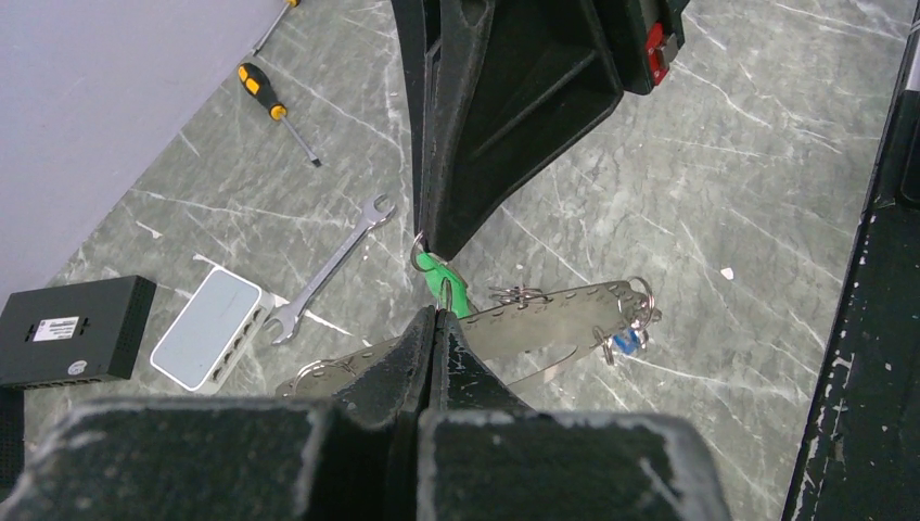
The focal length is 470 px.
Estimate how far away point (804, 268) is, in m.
0.347
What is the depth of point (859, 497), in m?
0.280
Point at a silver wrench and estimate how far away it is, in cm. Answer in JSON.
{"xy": [324, 271], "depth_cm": 44.0}
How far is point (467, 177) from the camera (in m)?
0.147
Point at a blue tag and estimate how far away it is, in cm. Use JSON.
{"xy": [623, 345], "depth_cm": 34.6}
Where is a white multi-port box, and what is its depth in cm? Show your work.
Location: (206, 328)
Edge pixels: (177, 382), (248, 281)
Span in the image = sqrt((248 - 177)**2 + (382 - 281)**2) = 123 px
Real span ~ 10.3 cm
Distance from the camera = focal length * real span / span in the image = 470 * 10.3 / 123 = 39.4 cm
